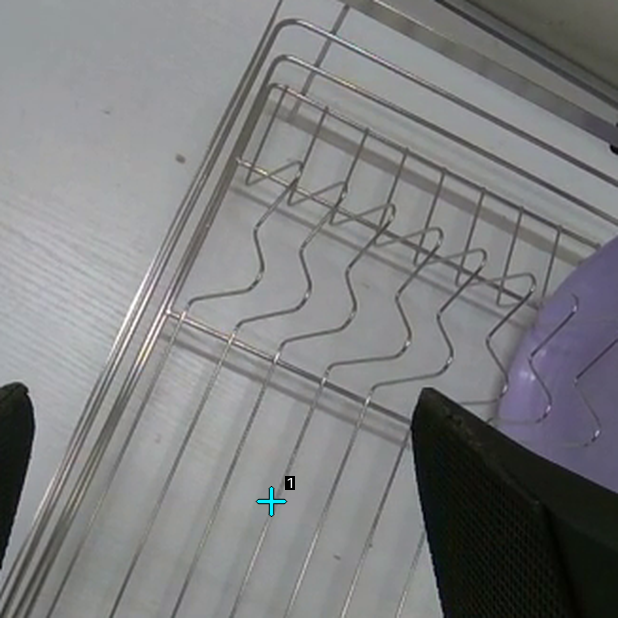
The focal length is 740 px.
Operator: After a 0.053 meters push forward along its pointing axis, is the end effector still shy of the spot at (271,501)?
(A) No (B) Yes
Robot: (B)
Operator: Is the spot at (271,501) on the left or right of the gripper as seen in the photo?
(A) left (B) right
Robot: (B)
